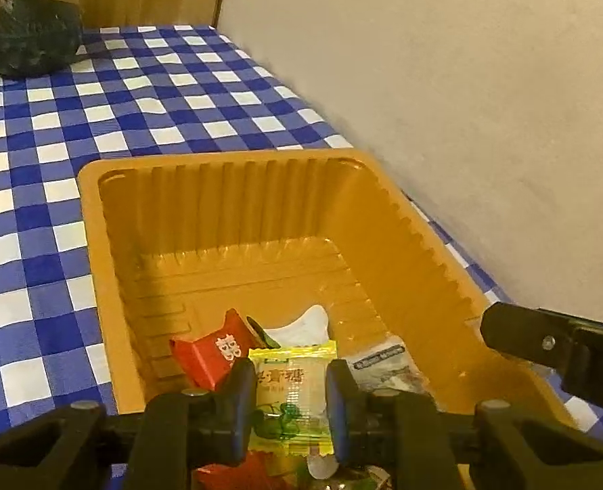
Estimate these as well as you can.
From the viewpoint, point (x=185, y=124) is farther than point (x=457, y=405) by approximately 0.187 m.
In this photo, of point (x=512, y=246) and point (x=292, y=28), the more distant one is point (x=292, y=28).
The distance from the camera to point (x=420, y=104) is 0.436 m.
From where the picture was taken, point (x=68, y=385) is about 0.255 m away.
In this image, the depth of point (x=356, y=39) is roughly 0.482 m.
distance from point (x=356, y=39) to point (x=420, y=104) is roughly 0.107 m
